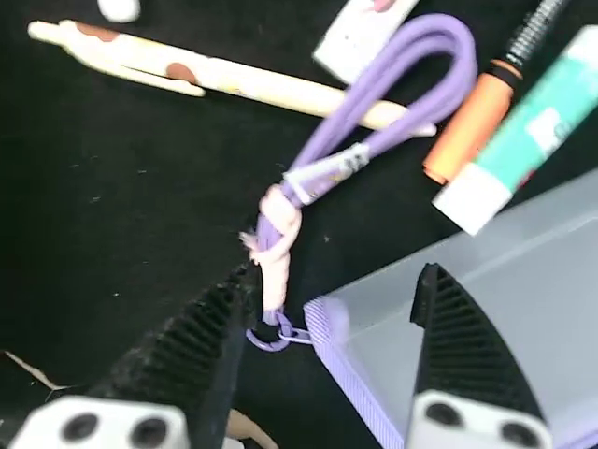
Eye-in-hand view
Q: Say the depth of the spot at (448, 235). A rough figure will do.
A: 180mm.
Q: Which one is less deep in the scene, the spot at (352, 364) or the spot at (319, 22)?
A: The spot at (319, 22).
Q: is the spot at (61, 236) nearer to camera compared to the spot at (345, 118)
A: No.
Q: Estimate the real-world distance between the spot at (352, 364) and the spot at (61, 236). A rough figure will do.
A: 134mm.
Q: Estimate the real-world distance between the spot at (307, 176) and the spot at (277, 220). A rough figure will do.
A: 22mm.
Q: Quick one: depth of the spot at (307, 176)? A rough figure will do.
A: 152mm.
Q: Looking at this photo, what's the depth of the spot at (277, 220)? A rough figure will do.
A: 162mm.
